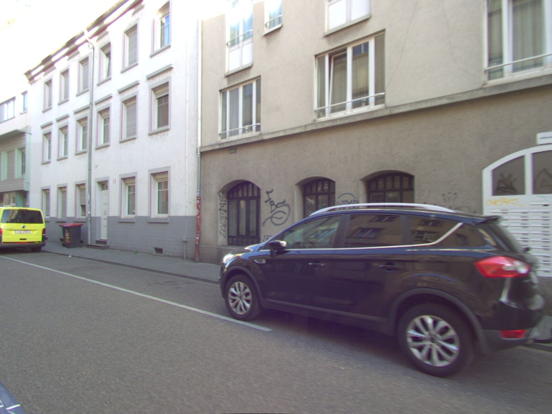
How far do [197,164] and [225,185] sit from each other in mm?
1390

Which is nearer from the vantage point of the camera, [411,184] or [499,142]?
[499,142]

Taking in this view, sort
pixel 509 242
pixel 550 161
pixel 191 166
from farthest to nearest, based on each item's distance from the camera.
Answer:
pixel 191 166 > pixel 550 161 > pixel 509 242

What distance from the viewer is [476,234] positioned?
11.3 feet

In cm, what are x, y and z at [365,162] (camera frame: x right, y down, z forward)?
(185, -90, 730)

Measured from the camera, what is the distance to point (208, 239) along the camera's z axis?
10.4 meters

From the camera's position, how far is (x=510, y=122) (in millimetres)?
5770

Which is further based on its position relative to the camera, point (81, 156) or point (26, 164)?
point (26, 164)

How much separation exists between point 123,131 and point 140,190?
9.62ft

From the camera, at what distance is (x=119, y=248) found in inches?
536

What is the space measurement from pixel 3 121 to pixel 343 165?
85.0ft

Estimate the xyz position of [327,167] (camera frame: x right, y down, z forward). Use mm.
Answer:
(1167, -862, 7878)

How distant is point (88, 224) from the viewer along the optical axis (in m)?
15.3

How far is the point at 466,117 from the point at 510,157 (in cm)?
95

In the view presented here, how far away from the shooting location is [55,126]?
1806 centimetres

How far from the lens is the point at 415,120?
6.69 m

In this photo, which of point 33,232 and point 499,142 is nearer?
point 499,142

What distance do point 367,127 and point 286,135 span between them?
2.05 m

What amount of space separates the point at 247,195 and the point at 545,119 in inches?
268

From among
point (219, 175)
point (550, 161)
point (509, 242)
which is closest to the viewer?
point (509, 242)

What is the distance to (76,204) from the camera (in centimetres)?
1647

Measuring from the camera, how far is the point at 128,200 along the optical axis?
46.3 feet

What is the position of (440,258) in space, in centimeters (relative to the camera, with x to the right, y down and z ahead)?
(162, 50, 350)
